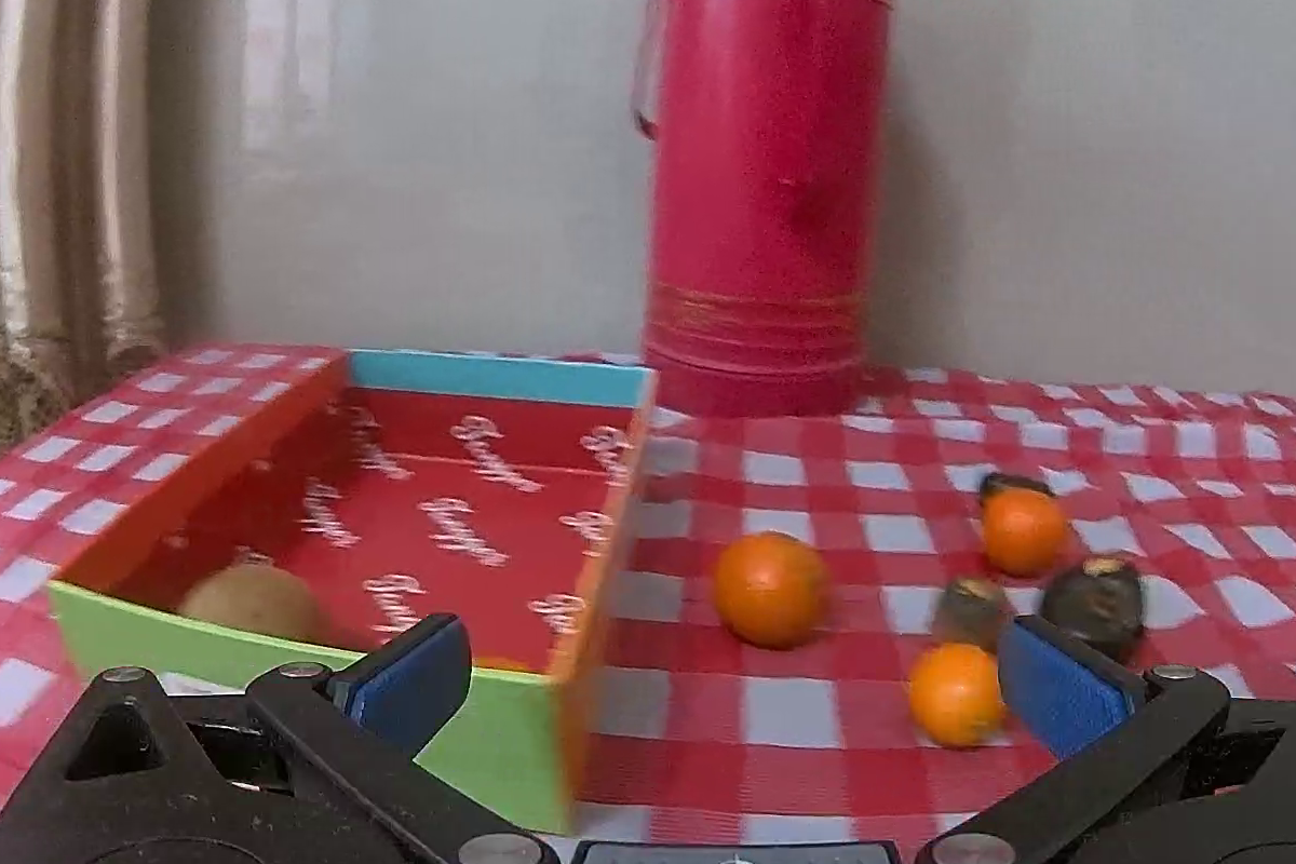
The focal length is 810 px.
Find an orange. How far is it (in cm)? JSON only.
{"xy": [770, 580], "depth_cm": 27.6}
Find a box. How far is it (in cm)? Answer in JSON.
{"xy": [410, 483], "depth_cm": 37.8}
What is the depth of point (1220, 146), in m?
0.566
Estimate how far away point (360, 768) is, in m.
0.071
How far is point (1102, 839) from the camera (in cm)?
5.9
